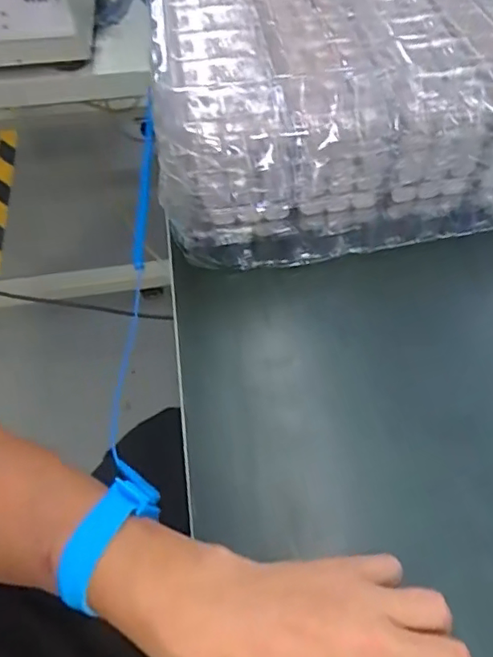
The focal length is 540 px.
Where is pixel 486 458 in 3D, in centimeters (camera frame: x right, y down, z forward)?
(17.0, 9.1, 37.5)

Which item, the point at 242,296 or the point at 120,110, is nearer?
the point at 242,296

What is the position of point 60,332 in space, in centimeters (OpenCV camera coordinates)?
(-39.4, 0.1, 122.7)

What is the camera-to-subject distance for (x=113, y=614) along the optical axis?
0.277 metres

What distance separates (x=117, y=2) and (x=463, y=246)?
0.722 metres

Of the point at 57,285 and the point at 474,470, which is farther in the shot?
the point at 57,285

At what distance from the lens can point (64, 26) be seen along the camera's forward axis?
66.6cm

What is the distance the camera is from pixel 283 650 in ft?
0.864

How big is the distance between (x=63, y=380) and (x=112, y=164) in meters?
0.662

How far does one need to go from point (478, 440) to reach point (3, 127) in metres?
1.527

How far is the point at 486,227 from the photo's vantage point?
1.480ft

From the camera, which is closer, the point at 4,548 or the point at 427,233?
the point at 4,548

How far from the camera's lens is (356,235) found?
17.56 inches

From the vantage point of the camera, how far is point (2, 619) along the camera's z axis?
1.228ft

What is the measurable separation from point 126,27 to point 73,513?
2.342 ft

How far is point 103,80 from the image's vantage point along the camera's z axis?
0.738 metres

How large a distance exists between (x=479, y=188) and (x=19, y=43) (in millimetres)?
603

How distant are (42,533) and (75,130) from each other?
136.8 centimetres

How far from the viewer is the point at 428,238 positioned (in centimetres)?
45.3

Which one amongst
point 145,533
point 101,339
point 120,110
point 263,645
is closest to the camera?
point 263,645

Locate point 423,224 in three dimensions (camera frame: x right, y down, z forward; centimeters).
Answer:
(15.5, -9.2, 44.8)

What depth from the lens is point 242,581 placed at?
0.948ft

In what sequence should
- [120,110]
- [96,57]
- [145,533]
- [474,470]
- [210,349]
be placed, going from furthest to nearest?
[120,110], [96,57], [210,349], [474,470], [145,533]
